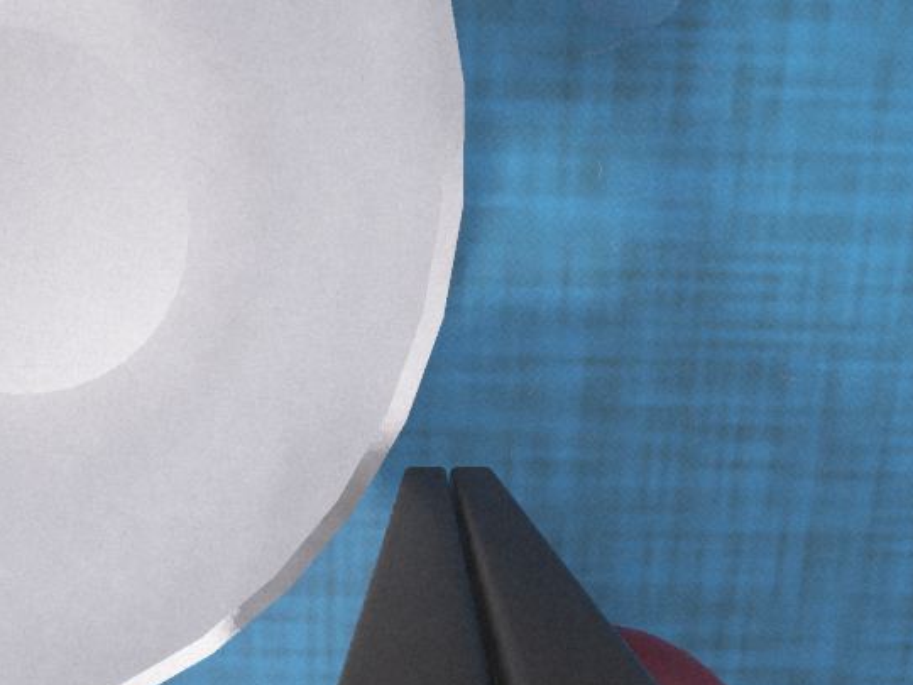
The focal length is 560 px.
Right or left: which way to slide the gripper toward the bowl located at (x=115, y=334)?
left
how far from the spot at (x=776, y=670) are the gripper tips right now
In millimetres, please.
122 millimetres
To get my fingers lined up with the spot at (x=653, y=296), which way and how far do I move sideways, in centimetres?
right by 5 centimetres
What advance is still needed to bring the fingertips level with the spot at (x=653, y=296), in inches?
2 inches
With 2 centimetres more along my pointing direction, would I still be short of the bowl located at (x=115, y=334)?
yes
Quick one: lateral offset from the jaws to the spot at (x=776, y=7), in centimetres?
right by 8 centimetres
